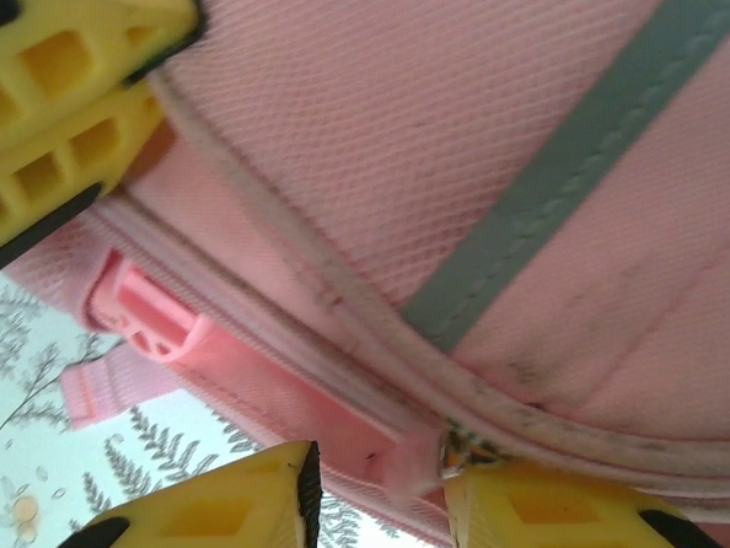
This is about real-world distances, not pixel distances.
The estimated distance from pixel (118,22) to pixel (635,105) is 7.9 centimeters.
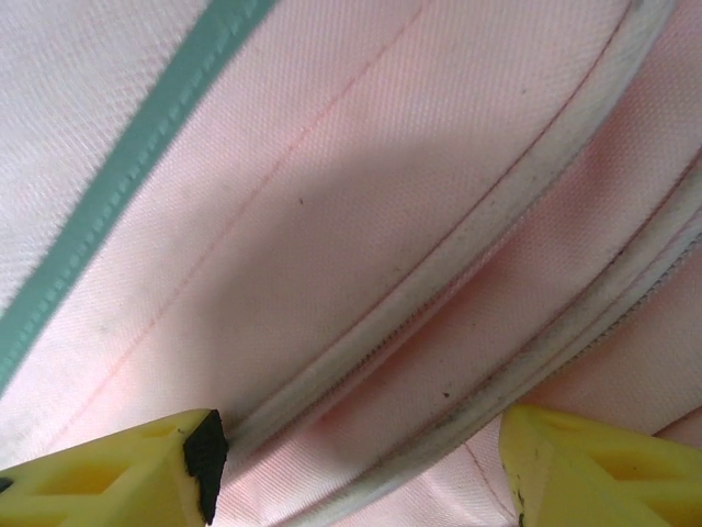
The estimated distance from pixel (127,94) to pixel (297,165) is 4.0 centimeters.
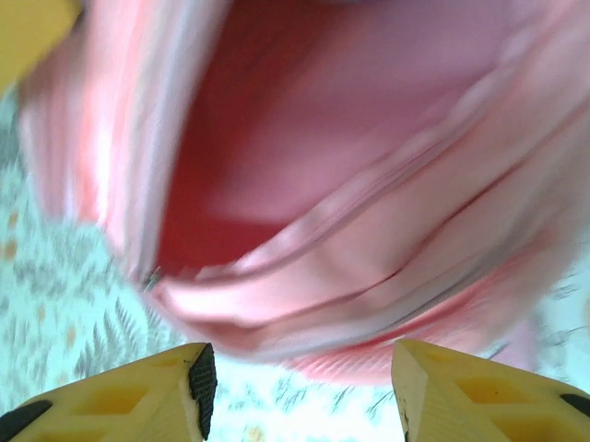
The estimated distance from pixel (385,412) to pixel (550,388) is 17.6 centimeters.
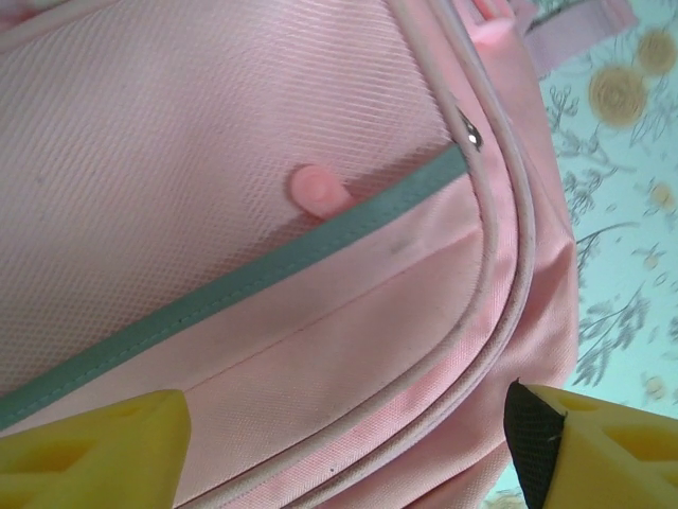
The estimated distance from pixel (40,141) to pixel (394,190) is 10.2 centimeters.
